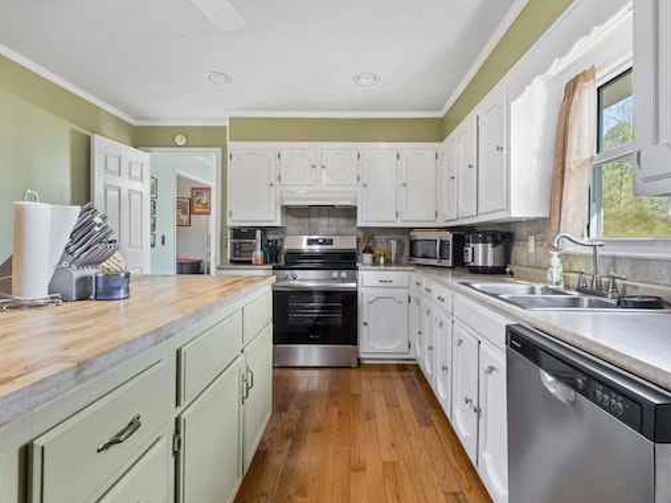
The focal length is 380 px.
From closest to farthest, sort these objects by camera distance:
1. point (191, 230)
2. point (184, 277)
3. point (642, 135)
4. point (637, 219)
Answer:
1. point (642, 135)
2. point (637, 219)
3. point (184, 277)
4. point (191, 230)

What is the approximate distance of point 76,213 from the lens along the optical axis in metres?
1.17

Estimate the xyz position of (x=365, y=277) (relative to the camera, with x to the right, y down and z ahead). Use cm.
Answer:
(29, 24, 350)

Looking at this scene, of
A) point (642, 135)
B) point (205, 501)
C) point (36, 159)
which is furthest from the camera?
point (36, 159)

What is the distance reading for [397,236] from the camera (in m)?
4.09

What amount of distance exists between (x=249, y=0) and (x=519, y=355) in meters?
2.22

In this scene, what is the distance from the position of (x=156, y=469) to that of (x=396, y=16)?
241 cm

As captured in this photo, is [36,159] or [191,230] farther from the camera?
[191,230]

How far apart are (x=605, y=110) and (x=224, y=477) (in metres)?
2.50

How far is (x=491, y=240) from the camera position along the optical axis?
105 inches

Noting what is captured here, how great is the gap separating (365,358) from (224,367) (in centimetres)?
228

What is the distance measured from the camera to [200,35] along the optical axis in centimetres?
251

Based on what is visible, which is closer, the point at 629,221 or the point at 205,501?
the point at 205,501

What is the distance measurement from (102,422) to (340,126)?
360cm

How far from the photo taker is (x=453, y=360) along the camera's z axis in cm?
212

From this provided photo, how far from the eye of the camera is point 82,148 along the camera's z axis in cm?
356

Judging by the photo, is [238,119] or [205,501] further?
[238,119]

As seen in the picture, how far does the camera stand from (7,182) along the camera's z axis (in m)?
2.80

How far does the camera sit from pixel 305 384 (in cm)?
305

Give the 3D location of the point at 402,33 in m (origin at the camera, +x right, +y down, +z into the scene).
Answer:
(0.43, -1.38, 2.38)

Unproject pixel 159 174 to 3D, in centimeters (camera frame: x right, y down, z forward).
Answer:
(-259, -114, 572)

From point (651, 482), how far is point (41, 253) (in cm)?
154

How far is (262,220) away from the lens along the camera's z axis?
387 centimetres
